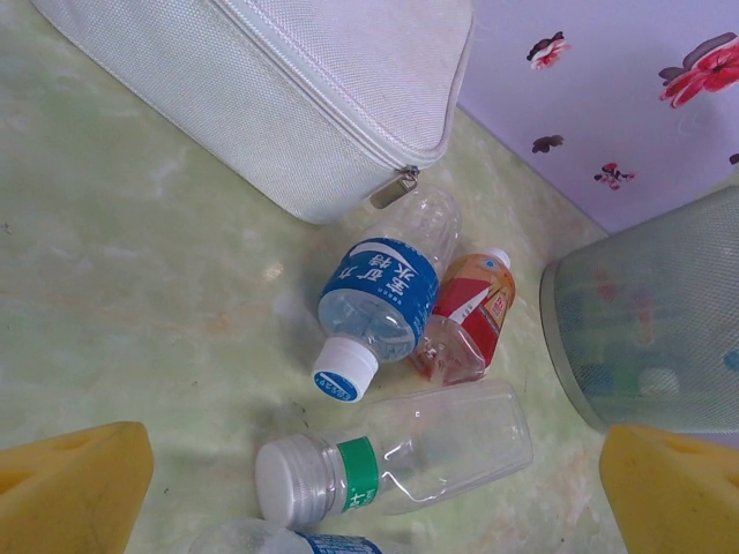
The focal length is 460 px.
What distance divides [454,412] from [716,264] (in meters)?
0.28

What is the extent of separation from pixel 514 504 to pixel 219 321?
0.892 feet

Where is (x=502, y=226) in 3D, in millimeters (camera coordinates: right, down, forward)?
(146, -55, 496)

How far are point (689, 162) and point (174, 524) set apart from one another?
0.76 m

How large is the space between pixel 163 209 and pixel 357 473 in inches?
6.52

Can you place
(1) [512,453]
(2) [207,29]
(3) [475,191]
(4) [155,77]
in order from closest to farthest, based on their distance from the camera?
(2) [207,29] < (4) [155,77] < (1) [512,453] < (3) [475,191]

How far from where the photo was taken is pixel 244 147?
25.4 centimetres

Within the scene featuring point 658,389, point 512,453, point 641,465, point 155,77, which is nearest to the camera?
point 641,465

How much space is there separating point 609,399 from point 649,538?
1.374 feet

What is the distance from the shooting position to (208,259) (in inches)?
9.63

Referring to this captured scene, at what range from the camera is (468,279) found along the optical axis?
0.32 meters

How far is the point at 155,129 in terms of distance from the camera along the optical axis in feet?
0.81

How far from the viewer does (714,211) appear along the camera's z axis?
1.306 ft

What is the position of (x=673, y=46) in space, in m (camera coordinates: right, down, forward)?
(0.332, -0.251, 0.490)

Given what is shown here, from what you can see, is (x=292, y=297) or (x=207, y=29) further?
(x=292, y=297)

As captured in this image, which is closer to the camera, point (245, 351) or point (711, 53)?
point (245, 351)

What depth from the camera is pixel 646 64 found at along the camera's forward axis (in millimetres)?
509

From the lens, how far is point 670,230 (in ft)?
1.39

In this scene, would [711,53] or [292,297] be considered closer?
[292,297]

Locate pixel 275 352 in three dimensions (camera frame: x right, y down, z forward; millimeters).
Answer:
(-53, 43, 254)

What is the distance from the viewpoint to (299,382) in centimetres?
25.8

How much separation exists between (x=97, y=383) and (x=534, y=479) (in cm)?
34.2

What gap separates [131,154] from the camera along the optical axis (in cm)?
23.4
